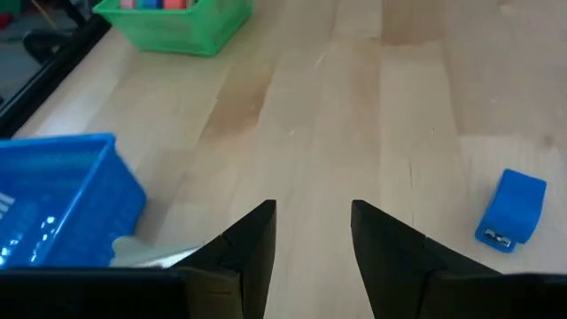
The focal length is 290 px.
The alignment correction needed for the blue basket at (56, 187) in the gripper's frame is 19 cm left and 4 cm down.
